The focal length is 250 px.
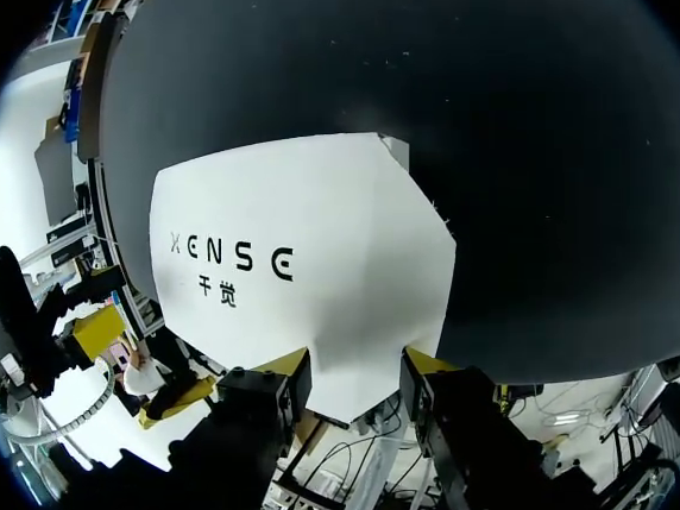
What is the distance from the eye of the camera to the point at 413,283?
0.329 feet

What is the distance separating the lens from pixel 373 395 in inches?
4.43

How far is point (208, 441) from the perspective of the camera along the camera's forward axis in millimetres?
47

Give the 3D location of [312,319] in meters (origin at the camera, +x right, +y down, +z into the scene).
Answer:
(-0.013, 0.030, 0.114)

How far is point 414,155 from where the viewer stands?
4.67 inches

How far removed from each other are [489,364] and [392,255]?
0.113 m

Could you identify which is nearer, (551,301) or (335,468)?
(551,301)

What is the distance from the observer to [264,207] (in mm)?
116

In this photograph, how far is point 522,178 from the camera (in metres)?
0.096

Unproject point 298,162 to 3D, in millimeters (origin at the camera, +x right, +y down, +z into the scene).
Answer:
(-19, -41, 105)

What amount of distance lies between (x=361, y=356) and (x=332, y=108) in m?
0.134

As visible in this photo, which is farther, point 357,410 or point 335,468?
point 335,468

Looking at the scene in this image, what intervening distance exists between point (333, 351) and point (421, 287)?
5.0cm

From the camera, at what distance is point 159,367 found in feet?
5.437

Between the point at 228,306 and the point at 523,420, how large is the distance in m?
1.614

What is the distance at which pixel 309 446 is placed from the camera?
107.7cm

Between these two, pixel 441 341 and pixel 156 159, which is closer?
pixel 441 341

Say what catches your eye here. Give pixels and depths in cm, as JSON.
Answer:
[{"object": "lid", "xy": [297, 251], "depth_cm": 11.1}]
